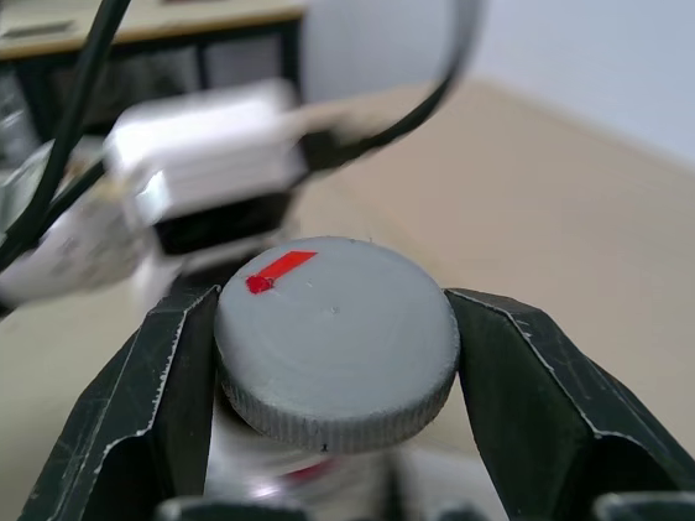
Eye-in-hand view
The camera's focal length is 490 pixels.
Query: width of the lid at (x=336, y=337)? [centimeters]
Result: Just about 4.4 centimeters.
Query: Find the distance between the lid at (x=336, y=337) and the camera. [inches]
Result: Depth: 3.6 inches.
